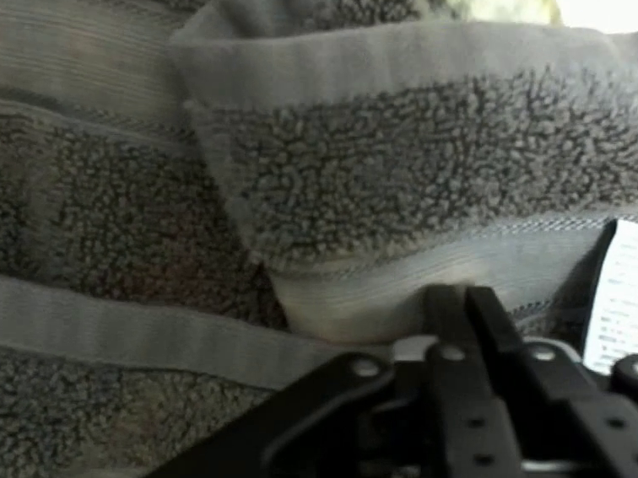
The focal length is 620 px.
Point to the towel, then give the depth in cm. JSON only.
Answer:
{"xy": [437, 149], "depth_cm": 15.1}

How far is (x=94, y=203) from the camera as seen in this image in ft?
0.558

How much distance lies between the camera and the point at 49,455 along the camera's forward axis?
175 mm

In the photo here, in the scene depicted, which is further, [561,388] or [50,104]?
[50,104]

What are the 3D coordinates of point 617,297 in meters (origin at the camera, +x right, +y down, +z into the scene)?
(0.077, 0.015, 0.156)

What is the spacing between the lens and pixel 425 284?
0.157m

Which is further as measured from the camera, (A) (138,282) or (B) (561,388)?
(A) (138,282)

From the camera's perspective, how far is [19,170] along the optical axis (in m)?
0.171

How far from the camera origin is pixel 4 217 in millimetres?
174

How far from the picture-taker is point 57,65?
16.6 cm

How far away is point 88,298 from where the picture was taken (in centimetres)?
17.3

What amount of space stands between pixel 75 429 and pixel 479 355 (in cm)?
11.7

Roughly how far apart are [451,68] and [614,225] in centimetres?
6.0

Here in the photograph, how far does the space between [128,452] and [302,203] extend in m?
0.090

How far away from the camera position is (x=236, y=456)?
95 millimetres

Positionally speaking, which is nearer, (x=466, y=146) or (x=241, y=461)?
(x=241, y=461)

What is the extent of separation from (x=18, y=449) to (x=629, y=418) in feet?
0.512

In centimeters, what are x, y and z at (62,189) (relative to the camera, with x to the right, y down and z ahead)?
(-6.8, -1.3, 17.0)
